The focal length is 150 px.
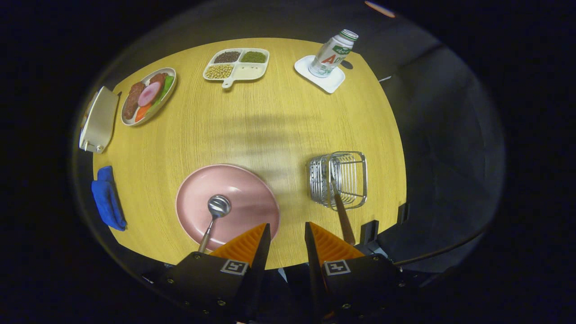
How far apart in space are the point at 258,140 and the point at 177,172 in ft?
0.629

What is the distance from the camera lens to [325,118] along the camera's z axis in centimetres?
33.2

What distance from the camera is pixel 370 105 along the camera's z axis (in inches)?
15.38

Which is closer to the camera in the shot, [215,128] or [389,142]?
[215,128]

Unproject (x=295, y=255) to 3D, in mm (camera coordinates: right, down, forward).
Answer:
(9, 248, 280)

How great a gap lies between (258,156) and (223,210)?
0.139 m

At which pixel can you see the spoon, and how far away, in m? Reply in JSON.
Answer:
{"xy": [215, 216], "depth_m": 0.229}

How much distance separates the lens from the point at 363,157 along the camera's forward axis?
0.728 ft

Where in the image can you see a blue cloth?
(107, 198)

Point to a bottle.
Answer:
(332, 54)

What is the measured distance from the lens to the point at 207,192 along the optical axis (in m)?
0.236

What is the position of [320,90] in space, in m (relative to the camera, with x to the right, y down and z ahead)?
(0.077, -0.230, 0.338)

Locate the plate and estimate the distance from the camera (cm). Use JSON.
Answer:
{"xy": [252, 189], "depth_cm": 25.9}

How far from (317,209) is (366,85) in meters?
0.504

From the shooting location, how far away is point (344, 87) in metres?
0.366

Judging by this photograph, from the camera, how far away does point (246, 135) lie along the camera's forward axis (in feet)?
0.905

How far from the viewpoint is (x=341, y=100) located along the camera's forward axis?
0.354 meters

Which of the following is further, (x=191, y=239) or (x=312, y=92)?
(x=312, y=92)

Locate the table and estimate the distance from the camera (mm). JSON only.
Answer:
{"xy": [270, 121], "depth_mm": 292}

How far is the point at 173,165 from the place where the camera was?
0.738ft

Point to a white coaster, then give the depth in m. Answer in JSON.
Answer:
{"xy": [330, 83], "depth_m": 0.346}

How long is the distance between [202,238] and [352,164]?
0.391 metres
